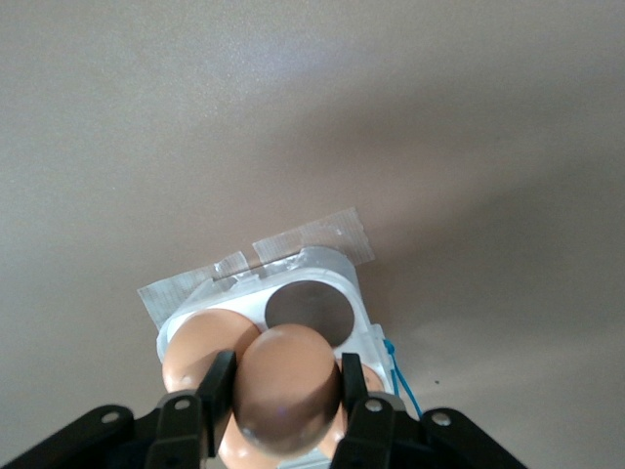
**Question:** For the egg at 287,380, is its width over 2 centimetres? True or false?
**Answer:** true

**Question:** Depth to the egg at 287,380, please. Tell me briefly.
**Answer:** Depth: 13.5 centimetres.

